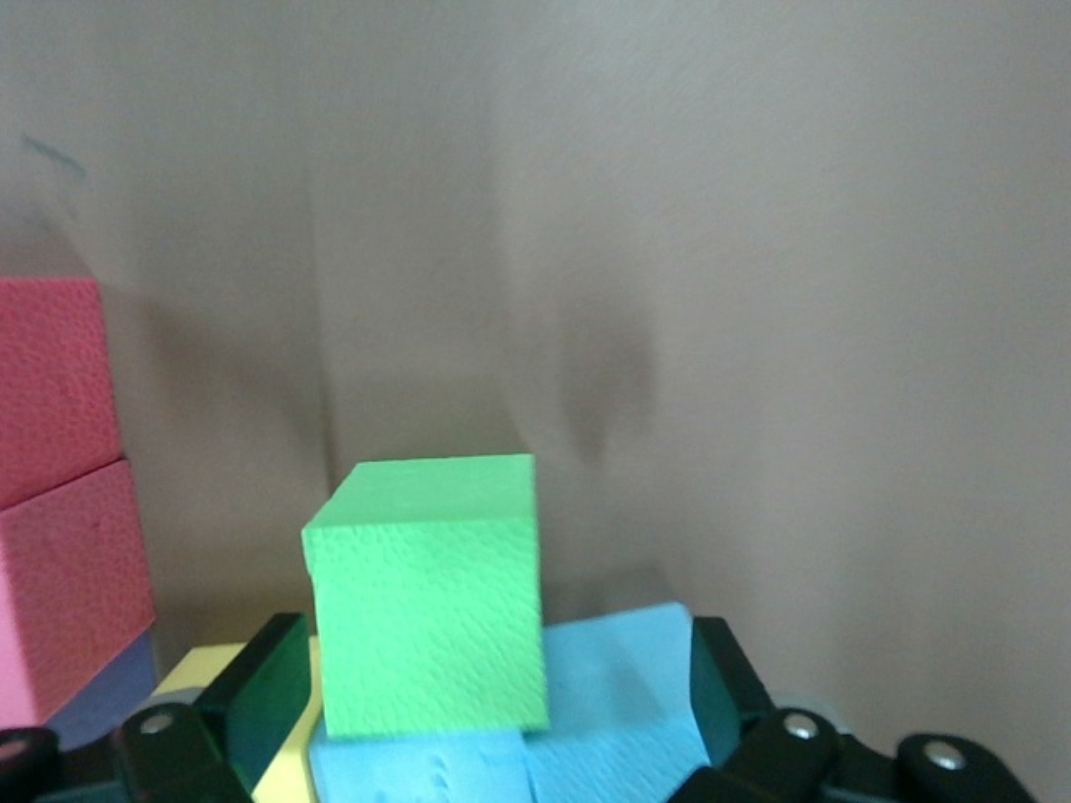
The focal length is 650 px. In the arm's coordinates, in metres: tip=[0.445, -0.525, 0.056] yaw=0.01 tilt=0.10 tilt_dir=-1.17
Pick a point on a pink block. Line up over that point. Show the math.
Pink block: pixel (76, 594)
Going straight down, the gripper lands at: (500, 652)
Error right in the image ≈ -0.127 m
Error up in the image ≈ 0.005 m
Image right, in the arm's axes = (cos(yaw), sin(yaw)) = (cos(0.01), sin(0.01)) = (1.000, 0.010)
Image up, in the arm's axes = (-sin(yaw), cos(yaw)) = (-0.010, 1.000)
Move = error right * image right + error up * image up = -0.127 * (1.000, 0.010) + 0.005 * (-0.010, 1.000) = (-0.127, 0.004) m
New position = tip + move = (0.445, -0.525) + (-0.127, 0.004) = (0.318, -0.521) m
Length of the move = sqrt((-0.127)^2 + 0.004^2) = 0.127 m
Lined up before moving (within 0.02 m)? 0.127 >= 0.02, so no
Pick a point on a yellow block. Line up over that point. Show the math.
Yellow block: pixel (288, 778)
Going straight down, the gripper lands at: (500, 652)
Error right in the image ≈ -0.058 m
Error up in the image ≈ -0.036 m
Image right, in the arm's axes = (cos(yaw), sin(yaw)) = (cos(0.01), sin(0.01)) = (1.000, 0.010)
Image up, in the arm's axes = (-sin(yaw), cos(yaw)) = (-0.010, 1.000)
Move = error right * image right + error up * image up = -0.058 * (1.000, 0.010) + (-0.036) * (-0.010, 1.000) = (-0.058, -0.037) m
New position = tip + move = (0.445, -0.525) + (-0.058, -0.037) = (0.387, -0.562) m
Length of the move = sqrt((-0.058)^2 + (-0.037)^2) = 0.069 m
Lined up before moving (within 0.02 m)? 0.069 >= 0.02, so no
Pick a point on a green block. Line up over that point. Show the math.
Green block: pixel (422, 547)
Going straight down, the gripper lands at: (500, 652)
Error right in the image ≈ -0.018 m
Error up in the image ≈ 0.029 m
Image right, in the arm's axes = (cos(yaw), sin(yaw)) = (cos(0.01), sin(0.01)) = (1.000, 0.010)
Image up, in the arm's axes = (-sin(yaw), cos(yaw)) = (-0.010, 1.000)
Move = error right * image right + error up * image up = -0.018 * (1.000, 0.010) + 0.029 * (-0.010, 1.000) = (-0.018, 0.029) m
New position = tip + move = (0.445, -0.525) + (-0.018, 0.029) = (0.427, -0.496) m
Length of the move = sqrt((-0.018)^2 + 0.029^2) = 0.034 m
Lined up before moving (within 0.02 m)? 0.034 >= 0.02, so no
